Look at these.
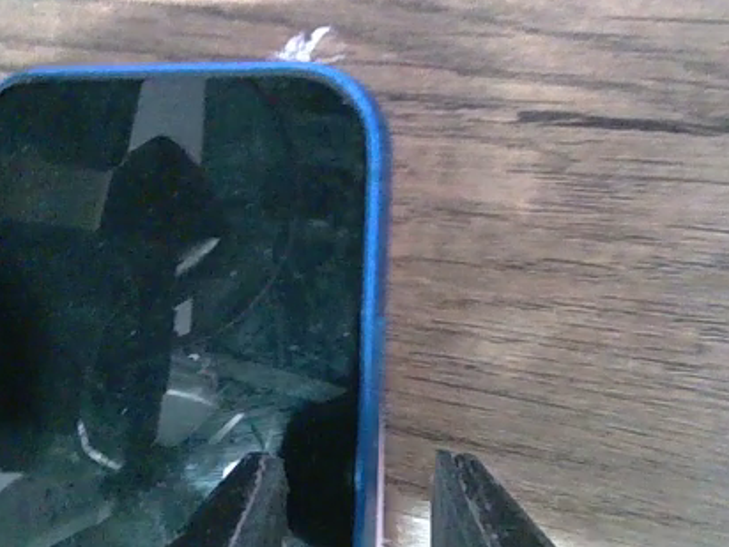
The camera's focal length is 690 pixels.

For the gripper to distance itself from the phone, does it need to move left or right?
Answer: right
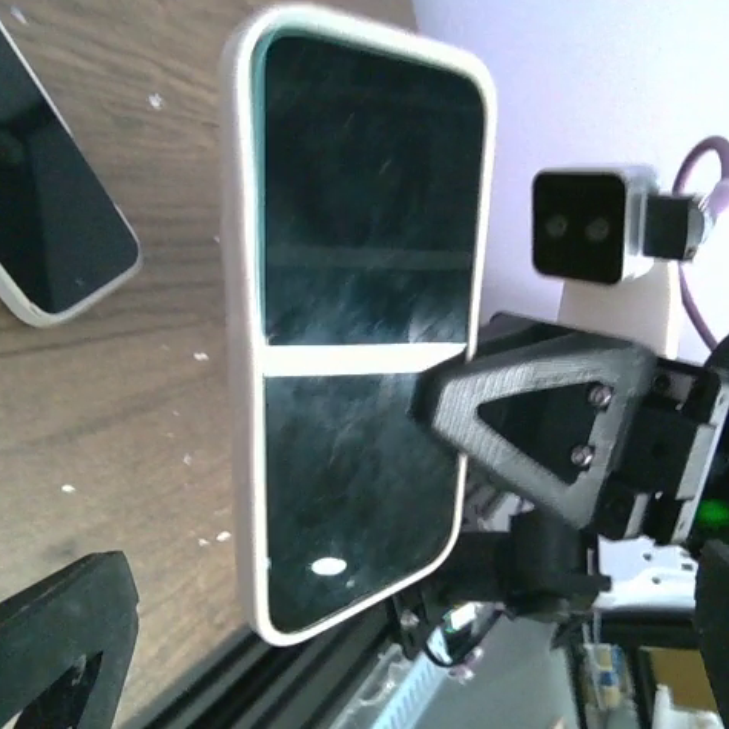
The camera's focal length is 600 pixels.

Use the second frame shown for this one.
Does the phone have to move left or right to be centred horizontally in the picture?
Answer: right
